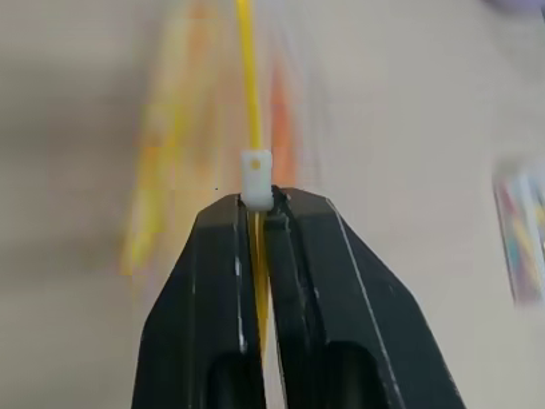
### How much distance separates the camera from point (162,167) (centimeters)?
19 cm

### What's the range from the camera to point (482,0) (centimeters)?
42 cm

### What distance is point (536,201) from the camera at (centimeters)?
39 cm

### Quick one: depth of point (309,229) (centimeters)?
8 cm

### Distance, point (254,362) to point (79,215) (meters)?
0.11 m

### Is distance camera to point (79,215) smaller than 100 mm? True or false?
False

